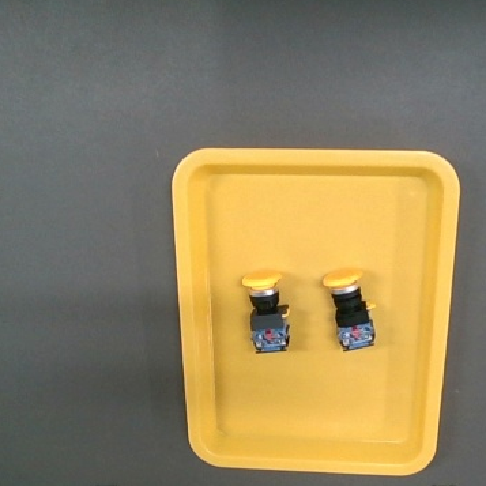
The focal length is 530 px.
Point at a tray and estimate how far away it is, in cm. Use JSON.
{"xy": [316, 406], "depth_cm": 58.1}
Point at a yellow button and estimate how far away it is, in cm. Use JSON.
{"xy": [262, 279], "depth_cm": 51.1}
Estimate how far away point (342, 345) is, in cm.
52.9
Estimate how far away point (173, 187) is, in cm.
49.3
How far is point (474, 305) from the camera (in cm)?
53.3
